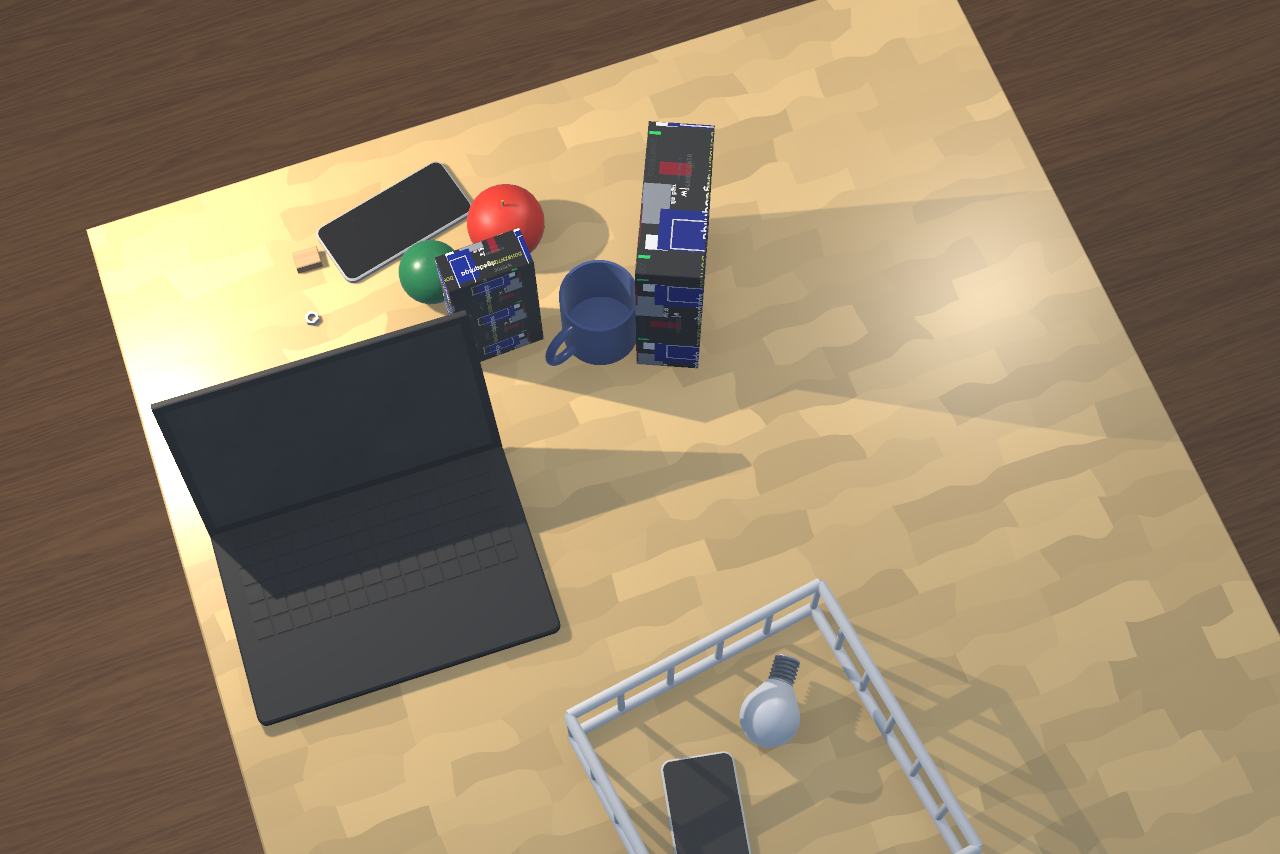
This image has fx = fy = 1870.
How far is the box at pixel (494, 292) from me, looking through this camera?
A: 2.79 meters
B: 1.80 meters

B

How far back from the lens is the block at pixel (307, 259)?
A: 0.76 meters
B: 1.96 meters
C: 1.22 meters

B

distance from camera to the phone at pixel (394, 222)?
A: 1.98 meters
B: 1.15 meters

A

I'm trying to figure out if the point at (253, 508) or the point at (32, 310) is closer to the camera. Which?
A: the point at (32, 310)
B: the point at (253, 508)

B

